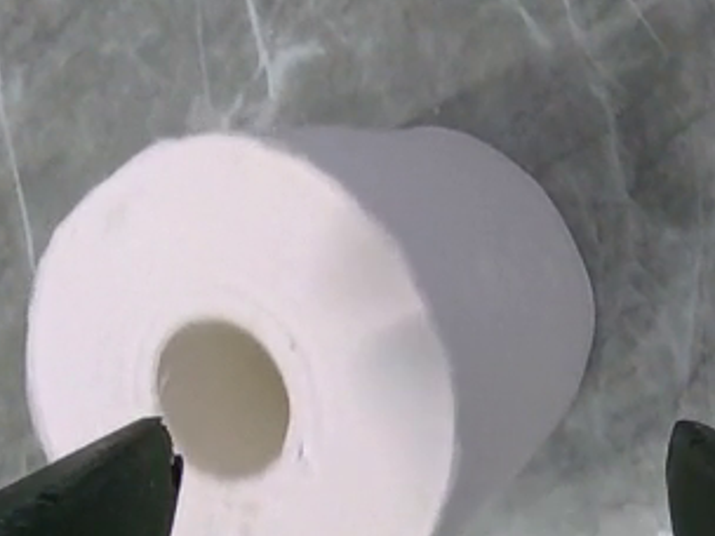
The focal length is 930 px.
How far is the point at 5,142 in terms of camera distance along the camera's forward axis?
14.20 inches

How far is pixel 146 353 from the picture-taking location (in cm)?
20.6

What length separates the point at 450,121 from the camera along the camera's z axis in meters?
0.272

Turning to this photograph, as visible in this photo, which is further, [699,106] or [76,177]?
[76,177]

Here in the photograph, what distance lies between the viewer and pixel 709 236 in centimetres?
24.0

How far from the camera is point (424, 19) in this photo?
272 millimetres

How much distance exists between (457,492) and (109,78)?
8.44 inches

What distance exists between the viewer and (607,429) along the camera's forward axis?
10.24 inches

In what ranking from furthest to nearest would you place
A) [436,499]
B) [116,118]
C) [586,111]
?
[116,118] > [586,111] > [436,499]

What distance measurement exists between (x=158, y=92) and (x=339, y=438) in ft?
0.583

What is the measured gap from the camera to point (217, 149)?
0.189 meters

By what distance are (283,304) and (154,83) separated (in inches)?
6.37

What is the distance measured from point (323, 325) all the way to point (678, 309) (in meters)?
0.114

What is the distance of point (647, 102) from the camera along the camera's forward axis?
0.243 m

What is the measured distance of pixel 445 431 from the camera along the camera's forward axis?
172 millimetres

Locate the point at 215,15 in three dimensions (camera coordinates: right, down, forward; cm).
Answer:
(-4.5, -8.0, 30.7)

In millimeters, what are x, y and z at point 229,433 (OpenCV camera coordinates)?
(-28, 36, 203)

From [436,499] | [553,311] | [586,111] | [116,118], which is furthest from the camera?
[116,118]

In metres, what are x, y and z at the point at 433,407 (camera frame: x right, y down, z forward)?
(0.015, 0.026, 0.173)

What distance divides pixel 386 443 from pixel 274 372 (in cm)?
3.1

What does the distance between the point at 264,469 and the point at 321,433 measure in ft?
0.058

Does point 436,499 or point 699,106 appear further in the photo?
point 699,106

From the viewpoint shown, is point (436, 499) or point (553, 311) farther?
point (553, 311)
